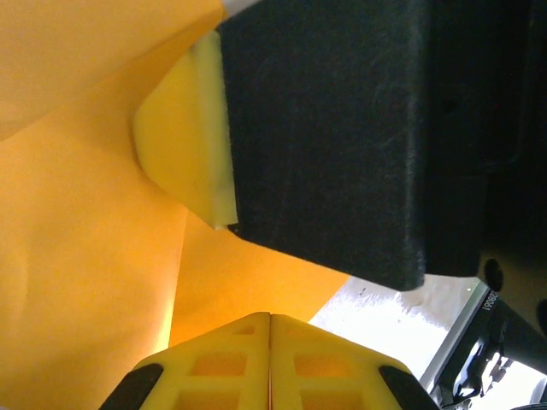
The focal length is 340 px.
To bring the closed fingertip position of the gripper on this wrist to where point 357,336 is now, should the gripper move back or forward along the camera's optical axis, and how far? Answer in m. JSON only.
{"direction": "forward", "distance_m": 0.077}

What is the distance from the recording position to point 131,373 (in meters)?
0.061

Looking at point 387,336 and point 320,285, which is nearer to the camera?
point 320,285

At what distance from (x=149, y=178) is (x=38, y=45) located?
0.037m

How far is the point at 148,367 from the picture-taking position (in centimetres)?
6.2

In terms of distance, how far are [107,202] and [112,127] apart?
0.019 metres

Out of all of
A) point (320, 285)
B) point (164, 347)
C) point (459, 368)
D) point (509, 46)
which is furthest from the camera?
point (459, 368)

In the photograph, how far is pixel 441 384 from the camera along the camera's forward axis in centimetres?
25.9

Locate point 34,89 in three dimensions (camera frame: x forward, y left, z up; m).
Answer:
(0.071, 0.050, 0.025)

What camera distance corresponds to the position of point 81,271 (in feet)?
0.272

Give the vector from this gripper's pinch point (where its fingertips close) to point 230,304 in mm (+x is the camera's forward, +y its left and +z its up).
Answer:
(21, 14, 1)

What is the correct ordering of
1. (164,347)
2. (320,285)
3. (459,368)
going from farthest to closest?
(459,368)
(320,285)
(164,347)

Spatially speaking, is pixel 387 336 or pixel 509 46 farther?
pixel 387 336

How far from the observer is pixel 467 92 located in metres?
0.056

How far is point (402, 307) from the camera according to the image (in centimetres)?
19.6

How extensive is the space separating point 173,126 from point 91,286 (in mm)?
48

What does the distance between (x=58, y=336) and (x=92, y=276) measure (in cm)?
1.6

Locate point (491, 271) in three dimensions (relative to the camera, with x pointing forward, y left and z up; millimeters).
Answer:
(66, -44, -13)

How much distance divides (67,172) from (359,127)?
6.6cm

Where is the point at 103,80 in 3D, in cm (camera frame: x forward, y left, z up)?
(7.9, 3.9, 3.0)

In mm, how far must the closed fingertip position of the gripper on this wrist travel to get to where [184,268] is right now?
32

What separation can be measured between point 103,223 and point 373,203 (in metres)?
0.066

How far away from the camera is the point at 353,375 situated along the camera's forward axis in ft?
0.203

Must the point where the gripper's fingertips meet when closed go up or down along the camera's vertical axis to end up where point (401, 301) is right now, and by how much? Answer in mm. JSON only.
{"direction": "down", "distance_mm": 20}

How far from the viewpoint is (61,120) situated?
0.075 m

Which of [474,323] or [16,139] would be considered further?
[474,323]

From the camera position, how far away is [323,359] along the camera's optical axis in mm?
71
